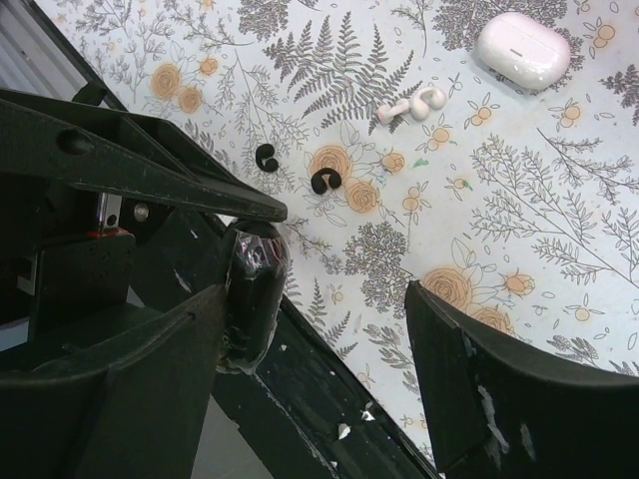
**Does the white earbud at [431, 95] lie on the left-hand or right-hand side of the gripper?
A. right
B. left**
A. right

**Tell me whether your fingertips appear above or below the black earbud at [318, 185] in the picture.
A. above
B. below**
B. below

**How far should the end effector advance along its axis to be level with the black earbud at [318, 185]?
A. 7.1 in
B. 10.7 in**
A. 7.1 in

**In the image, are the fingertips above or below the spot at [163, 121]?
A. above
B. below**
B. below

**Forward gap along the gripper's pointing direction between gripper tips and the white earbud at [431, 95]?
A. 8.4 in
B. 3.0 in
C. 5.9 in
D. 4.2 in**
A. 8.4 in

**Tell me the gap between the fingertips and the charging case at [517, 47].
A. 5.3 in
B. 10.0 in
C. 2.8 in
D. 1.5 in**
B. 10.0 in

